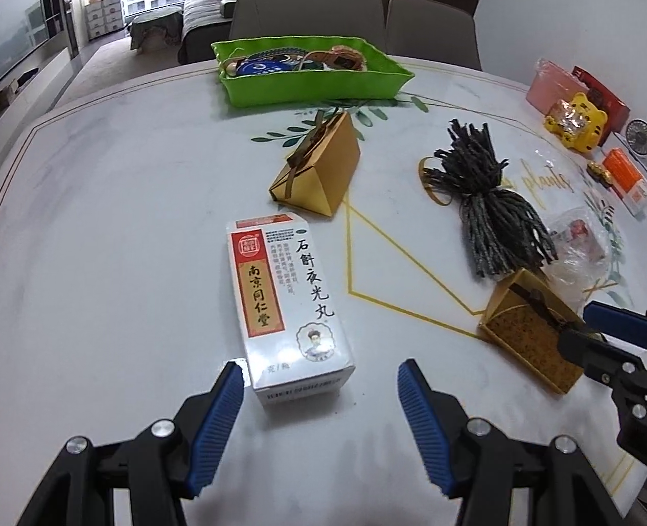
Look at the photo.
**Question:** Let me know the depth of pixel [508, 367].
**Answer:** 193 millimeters.

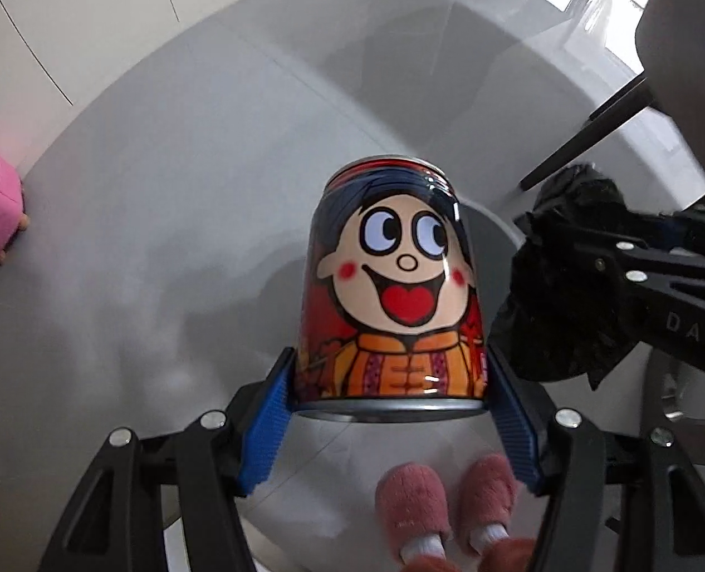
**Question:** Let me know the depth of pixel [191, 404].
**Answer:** 565 millimeters.

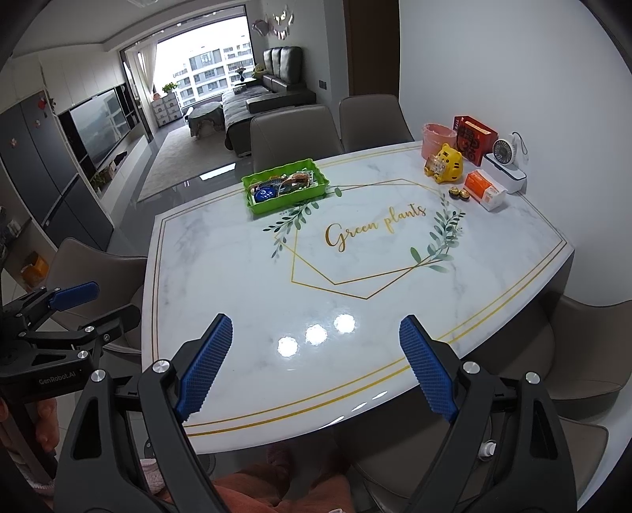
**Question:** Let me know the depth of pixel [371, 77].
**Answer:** 1946 millimeters.

